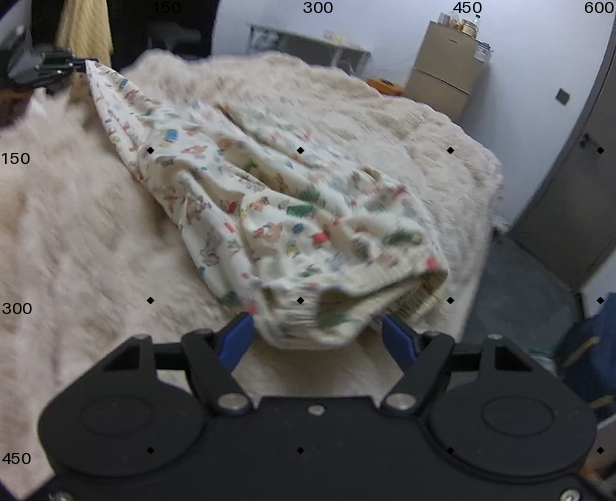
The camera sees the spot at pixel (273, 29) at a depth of 5.4 feet.
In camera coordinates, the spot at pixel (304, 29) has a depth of 6.0 feet.
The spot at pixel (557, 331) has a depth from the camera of 4.0 feet.
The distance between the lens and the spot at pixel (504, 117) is 4.5 feet.
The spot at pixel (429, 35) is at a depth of 3.6 feet.
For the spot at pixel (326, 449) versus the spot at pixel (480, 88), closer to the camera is the spot at pixel (326, 449).
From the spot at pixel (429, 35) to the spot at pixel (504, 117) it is 2.4 feet.
